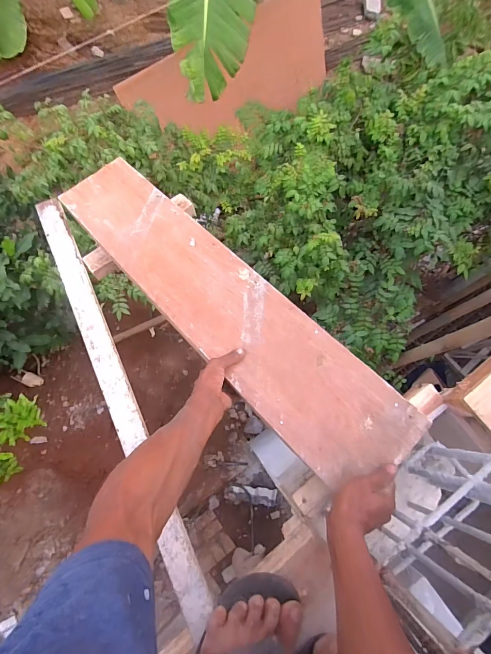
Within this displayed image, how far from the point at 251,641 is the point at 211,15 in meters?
2.100

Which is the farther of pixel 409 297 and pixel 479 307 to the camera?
pixel 479 307

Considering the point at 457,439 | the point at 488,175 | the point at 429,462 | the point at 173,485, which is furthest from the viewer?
the point at 488,175

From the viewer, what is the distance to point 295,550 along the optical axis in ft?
1.556

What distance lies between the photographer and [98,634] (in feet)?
0.636

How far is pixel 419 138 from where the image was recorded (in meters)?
1.611

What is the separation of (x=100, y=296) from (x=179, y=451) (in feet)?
4.747

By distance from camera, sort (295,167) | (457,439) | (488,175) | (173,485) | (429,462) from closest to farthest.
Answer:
(173,485)
(457,439)
(429,462)
(295,167)
(488,175)

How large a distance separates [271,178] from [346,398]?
1501 mm

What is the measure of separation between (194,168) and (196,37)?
54.8 cm

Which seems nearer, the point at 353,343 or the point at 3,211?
the point at 353,343

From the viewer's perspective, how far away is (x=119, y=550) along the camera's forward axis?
9.80 inches

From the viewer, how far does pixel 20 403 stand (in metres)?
1.863

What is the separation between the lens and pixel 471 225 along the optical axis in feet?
5.717

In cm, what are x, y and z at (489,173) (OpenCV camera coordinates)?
(116.0, -73.2, 165.0)

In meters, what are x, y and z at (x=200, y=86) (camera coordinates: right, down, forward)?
(-0.201, -1.084, 1.558)

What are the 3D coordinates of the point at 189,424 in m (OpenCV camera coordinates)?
(-0.071, 0.124, 0.439)

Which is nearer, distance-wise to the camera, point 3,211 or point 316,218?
point 316,218

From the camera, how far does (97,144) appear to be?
5.380 ft

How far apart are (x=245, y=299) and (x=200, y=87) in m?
1.399

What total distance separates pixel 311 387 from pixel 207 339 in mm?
193

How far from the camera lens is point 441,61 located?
5.483 ft

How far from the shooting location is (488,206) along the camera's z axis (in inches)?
67.90
